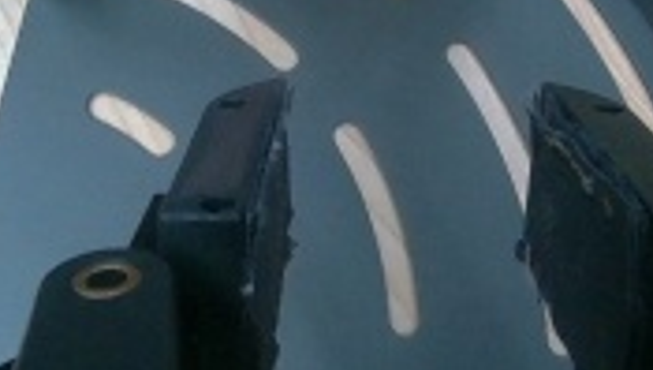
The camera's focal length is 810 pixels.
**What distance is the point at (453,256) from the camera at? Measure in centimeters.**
Around 21.3 cm

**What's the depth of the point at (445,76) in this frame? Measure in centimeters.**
Around 22.4 cm

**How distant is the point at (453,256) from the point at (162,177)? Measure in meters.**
Around 0.078 m

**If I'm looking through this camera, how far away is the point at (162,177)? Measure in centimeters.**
Around 21.0 cm

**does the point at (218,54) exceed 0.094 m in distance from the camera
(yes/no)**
Yes

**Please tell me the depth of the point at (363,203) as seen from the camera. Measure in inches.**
Around 8.4 in

